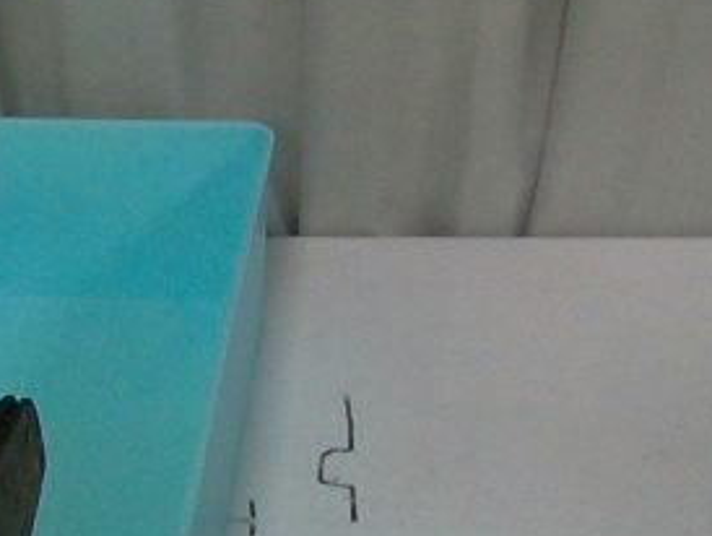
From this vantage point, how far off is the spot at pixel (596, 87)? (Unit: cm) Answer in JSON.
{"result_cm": 51}
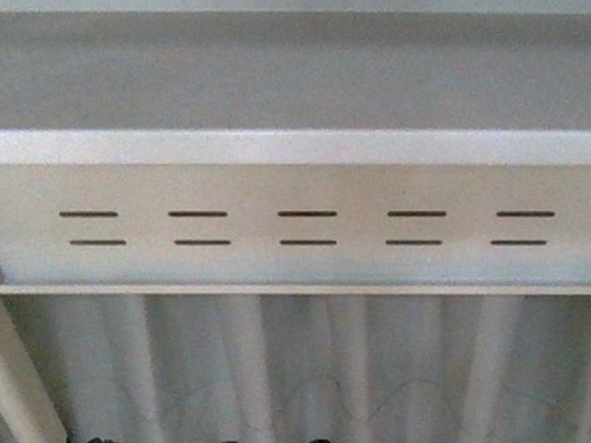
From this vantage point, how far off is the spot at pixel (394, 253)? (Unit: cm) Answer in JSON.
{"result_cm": 57}
